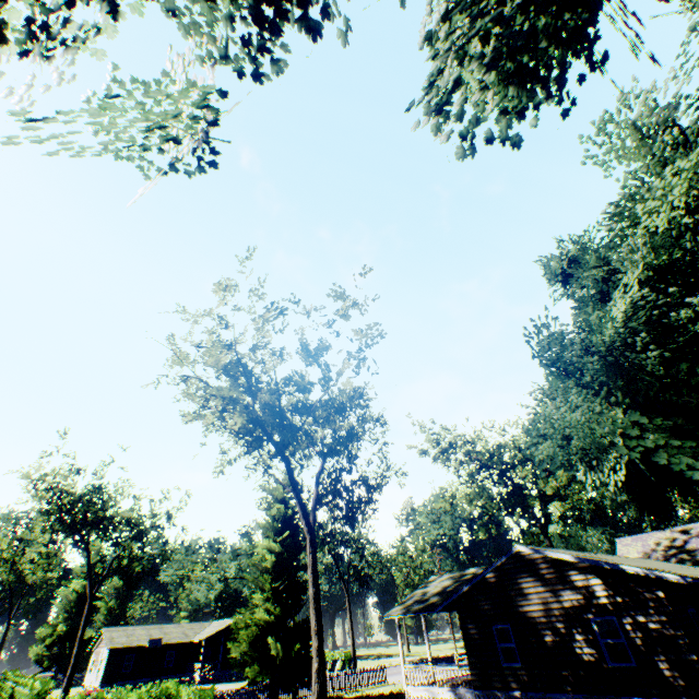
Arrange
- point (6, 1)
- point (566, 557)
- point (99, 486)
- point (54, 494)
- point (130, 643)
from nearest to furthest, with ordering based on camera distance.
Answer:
point (6, 1) < point (566, 557) < point (99, 486) < point (54, 494) < point (130, 643)

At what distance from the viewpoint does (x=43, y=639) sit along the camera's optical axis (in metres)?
62.4

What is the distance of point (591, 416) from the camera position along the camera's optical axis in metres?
21.9

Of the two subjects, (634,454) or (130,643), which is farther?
(130,643)

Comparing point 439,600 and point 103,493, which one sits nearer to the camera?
point 439,600

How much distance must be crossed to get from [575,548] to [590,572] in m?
82.6

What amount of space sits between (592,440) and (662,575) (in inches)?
300

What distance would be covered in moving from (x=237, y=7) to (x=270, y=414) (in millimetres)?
16953

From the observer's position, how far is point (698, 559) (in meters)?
39.5

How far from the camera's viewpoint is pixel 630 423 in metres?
21.1

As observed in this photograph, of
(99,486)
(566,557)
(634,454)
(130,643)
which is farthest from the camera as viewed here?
(130,643)

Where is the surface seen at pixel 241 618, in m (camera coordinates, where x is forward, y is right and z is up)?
(27.50, -8.46, -21.18)

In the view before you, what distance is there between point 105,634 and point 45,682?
19.4m

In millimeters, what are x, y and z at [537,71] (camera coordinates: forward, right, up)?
(6289, 3390, 5002)

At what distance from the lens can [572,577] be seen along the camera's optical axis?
16.3 metres

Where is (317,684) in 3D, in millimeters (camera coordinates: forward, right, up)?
(15844, -1461, -15175)

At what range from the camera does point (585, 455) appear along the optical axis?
22.4 meters

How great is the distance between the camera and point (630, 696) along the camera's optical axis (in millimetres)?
13633

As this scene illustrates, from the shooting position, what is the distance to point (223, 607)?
71125 millimetres

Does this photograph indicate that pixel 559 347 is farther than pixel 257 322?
No

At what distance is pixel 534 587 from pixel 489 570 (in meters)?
2.19

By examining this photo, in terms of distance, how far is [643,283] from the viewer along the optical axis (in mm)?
16797

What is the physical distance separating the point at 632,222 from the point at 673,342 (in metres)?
7.71
